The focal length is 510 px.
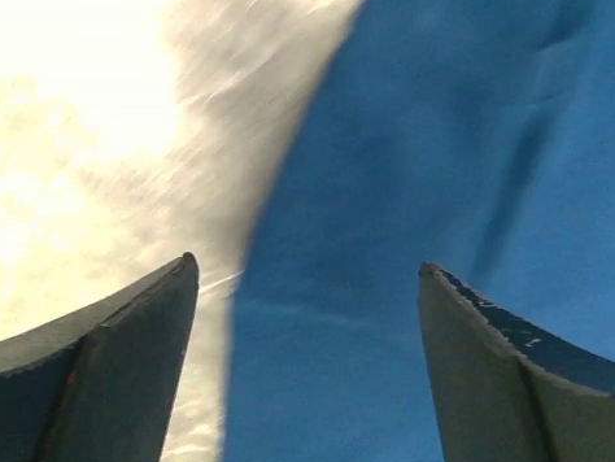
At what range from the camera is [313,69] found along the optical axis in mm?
184

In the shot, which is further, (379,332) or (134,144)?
(379,332)

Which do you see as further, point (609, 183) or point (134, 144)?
point (609, 183)

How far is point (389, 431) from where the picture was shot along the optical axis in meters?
0.264

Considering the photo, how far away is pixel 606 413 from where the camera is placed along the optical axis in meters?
0.049

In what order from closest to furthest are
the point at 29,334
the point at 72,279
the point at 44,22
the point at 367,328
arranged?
the point at 29,334 < the point at 44,22 < the point at 72,279 < the point at 367,328

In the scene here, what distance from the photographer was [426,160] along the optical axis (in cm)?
20.2

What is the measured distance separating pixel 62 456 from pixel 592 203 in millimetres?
218

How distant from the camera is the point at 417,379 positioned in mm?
250

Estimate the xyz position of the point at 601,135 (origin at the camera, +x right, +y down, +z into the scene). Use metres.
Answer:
(0.122, -0.040, 0.204)

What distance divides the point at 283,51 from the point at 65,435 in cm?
14.2

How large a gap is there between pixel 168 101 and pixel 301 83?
1.93 inches

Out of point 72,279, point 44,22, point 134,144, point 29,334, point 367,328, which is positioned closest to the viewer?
point 29,334

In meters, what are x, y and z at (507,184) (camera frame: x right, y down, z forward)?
(0.084, -0.019, 0.209)

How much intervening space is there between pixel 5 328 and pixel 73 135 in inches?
3.59

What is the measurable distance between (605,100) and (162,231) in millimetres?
186

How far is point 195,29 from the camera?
6.85 inches

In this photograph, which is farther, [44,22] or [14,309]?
[14,309]

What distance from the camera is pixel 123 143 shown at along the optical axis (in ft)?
0.618

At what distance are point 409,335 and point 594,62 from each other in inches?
5.51

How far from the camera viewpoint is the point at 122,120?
18.5cm

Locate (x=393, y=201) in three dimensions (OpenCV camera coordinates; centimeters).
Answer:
(3.6, -1.2, 20.8)

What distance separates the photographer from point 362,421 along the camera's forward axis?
0.846 feet
